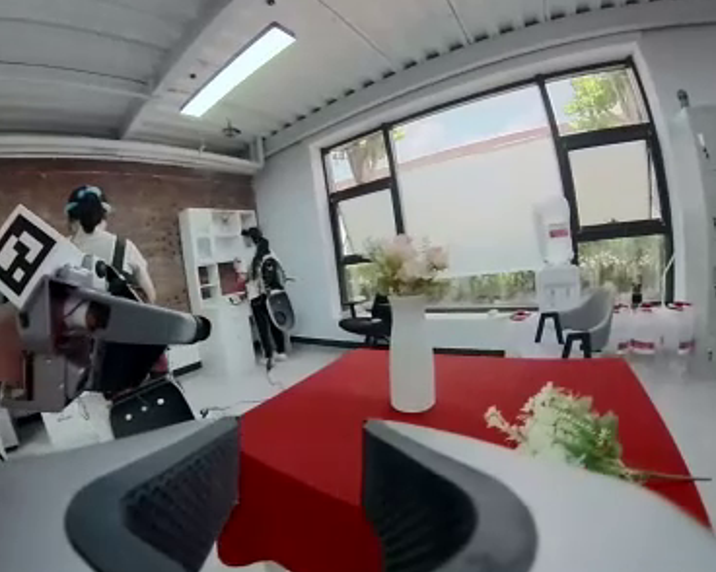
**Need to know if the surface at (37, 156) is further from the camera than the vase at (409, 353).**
yes

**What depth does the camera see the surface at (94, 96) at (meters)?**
about 1.70 m

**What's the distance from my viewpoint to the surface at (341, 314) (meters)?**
about 3.84 m

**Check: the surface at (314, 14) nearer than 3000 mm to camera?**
yes

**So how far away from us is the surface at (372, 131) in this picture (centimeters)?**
about 337 cm

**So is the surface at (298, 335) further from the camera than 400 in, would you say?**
no

